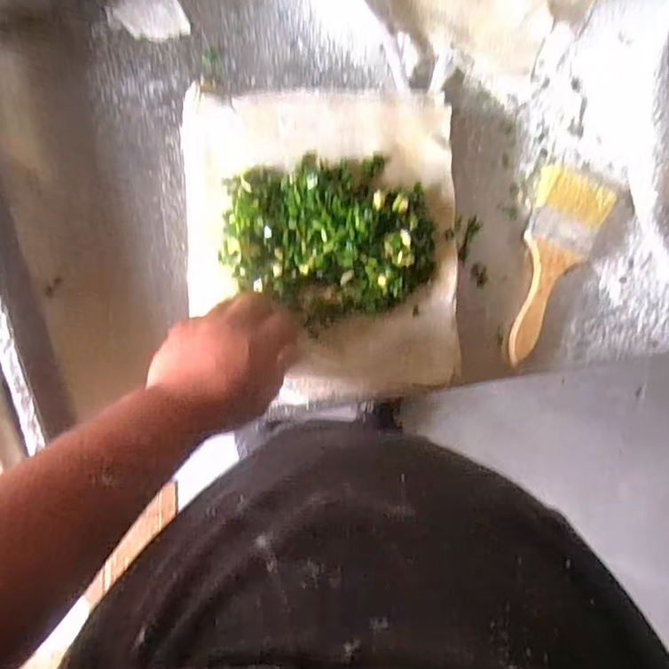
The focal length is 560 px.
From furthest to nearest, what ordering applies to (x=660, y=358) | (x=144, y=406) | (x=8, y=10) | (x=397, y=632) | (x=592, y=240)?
(x=660, y=358), (x=592, y=240), (x=8, y=10), (x=144, y=406), (x=397, y=632)

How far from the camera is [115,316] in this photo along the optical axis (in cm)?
51.9

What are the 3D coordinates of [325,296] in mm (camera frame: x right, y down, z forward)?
(-8, -34, 507)

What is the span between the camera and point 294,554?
26.2cm

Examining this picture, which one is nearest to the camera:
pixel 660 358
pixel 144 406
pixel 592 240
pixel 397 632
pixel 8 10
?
pixel 397 632

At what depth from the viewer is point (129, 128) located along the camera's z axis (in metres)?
0.521

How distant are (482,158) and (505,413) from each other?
997 mm

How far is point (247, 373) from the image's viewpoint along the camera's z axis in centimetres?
42.7

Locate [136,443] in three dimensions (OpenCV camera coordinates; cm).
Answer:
(-12.9, 7.1, 36.8)

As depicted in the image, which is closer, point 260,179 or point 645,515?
point 260,179

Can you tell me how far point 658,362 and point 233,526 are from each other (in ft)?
4.696

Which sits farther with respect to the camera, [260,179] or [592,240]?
[592,240]

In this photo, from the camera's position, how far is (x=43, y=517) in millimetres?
324

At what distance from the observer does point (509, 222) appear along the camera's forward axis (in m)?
0.573

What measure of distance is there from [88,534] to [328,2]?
0.509 meters

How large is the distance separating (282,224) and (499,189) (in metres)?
0.238

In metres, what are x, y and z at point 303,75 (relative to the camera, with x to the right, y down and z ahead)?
(-0.031, -0.251, 0.546)

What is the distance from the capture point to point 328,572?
256mm

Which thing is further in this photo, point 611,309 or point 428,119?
point 611,309

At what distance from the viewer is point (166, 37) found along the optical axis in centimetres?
52.6

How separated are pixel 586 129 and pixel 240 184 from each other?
36.9 centimetres

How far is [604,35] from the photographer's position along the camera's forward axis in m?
0.597

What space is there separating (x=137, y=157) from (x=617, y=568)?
1477mm
